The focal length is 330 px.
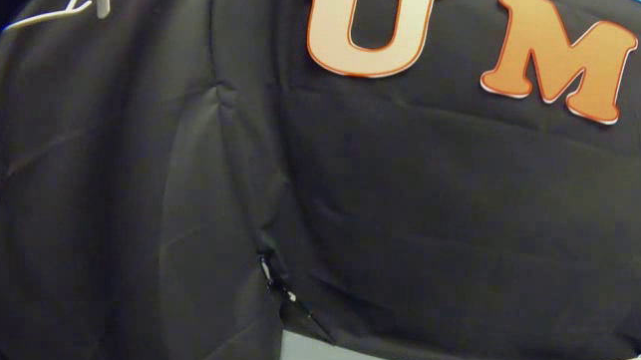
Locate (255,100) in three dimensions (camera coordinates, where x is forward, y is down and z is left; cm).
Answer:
(93.1, -27.5, 20.5)

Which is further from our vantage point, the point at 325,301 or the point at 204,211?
the point at 325,301

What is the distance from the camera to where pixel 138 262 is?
0.67 meters

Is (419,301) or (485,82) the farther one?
(419,301)

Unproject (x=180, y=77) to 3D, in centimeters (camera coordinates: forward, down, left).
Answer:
(74.6, -31.4, 38.2)

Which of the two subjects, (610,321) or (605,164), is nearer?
(605,164)

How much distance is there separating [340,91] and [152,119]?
478 mm

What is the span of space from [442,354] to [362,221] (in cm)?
72.2

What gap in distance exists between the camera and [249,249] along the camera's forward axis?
1.02 metres

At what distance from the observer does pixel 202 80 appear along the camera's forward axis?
0.81 meters

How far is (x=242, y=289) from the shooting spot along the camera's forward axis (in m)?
0.98

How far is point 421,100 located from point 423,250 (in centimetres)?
48.0

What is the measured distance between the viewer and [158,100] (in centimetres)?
69.4

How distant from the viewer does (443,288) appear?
884mm

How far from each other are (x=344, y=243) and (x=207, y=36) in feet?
2.74

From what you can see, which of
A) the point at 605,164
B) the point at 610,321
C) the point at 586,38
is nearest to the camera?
the point at 586,38

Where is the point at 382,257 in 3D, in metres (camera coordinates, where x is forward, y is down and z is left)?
(0.922, 0.266, -0.183)

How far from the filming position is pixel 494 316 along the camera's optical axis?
85.4cm

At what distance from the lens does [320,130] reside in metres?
0.85

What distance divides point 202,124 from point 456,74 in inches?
26.12

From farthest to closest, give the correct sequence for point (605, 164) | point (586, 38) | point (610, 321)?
point (610, 321) → point (605, 164) → point (586, 38)

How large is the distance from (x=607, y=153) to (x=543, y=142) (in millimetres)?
198

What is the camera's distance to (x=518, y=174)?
68.4cm
